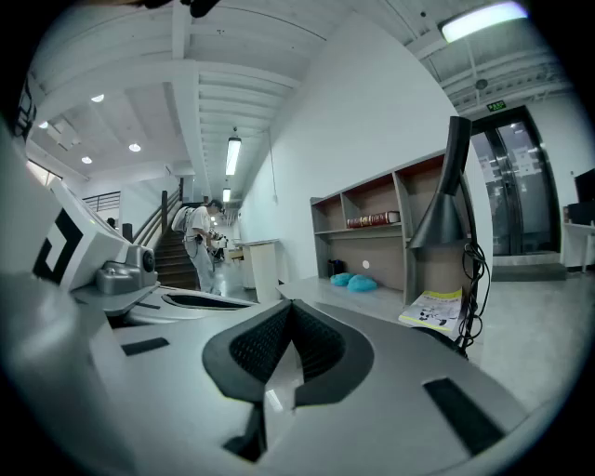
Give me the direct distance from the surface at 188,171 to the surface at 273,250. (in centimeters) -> roughly 410.8 cm
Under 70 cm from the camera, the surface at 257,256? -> No
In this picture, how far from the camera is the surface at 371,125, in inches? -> The surface at 371,125 sits about 24.9 in away.
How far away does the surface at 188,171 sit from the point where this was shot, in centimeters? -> It's about 345.4 cm away.
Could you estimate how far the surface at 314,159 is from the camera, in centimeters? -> It's 115.2 cm away.
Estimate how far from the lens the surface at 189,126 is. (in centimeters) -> That's 134.6 cm.
